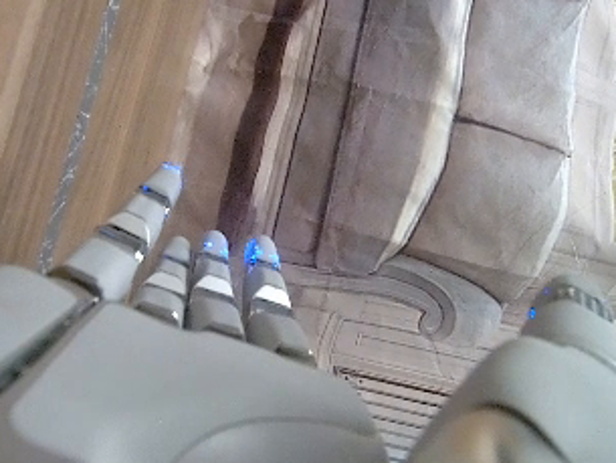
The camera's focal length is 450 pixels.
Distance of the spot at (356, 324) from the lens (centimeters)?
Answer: 55.6 cm, roughly.
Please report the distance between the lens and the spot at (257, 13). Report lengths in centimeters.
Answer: Its depth is about 54.2 cm.
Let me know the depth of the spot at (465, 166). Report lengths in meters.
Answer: The spot at (465, 166) sits about 0.506 m away.
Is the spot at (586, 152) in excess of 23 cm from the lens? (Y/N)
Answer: Y
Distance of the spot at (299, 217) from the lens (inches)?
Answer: Its depth is about 19.4 in.
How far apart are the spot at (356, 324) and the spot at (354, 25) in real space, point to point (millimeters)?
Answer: My estimate is 328 mm.
